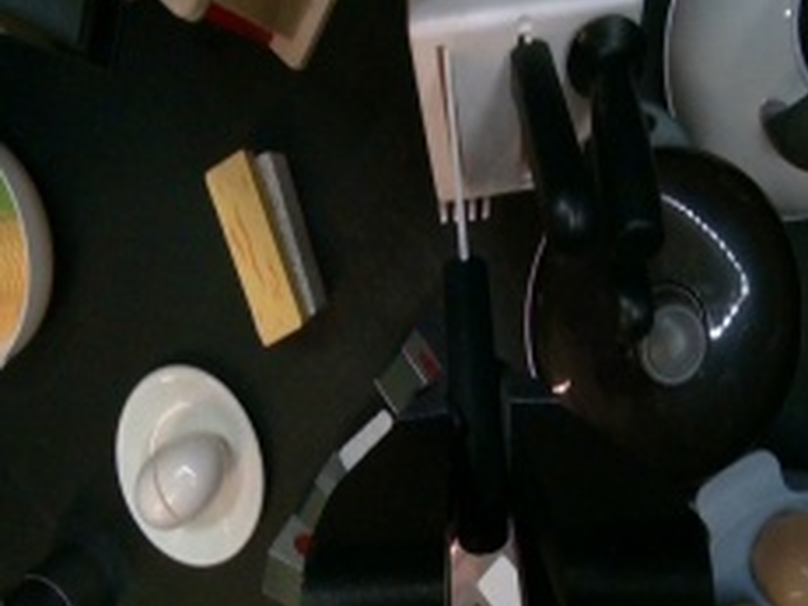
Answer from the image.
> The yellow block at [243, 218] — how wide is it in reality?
2.5 centimeters
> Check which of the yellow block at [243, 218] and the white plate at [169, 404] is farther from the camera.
the white plate
